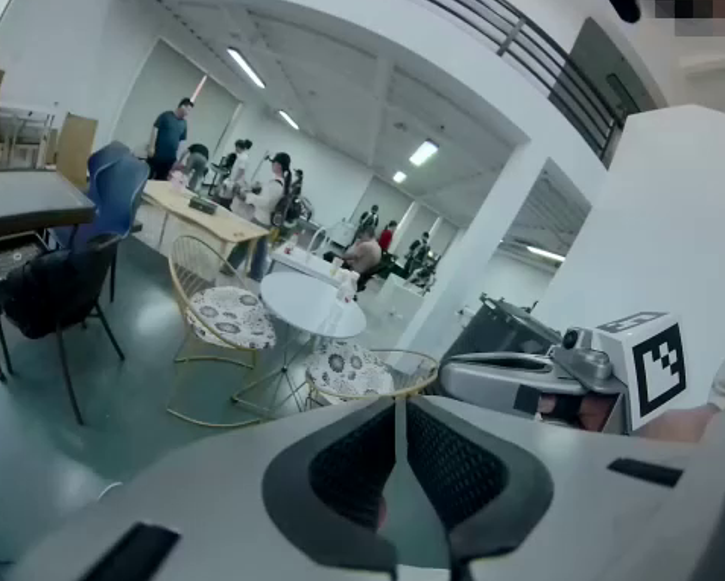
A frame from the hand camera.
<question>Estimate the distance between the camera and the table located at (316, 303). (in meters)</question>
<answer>1.06 m</answer>
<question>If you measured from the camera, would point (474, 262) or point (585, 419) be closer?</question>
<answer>point (585, 419)</answer>
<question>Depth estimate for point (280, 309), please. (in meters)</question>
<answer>0.88 m</answer>
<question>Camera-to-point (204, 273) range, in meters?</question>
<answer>1.93 m</answer>
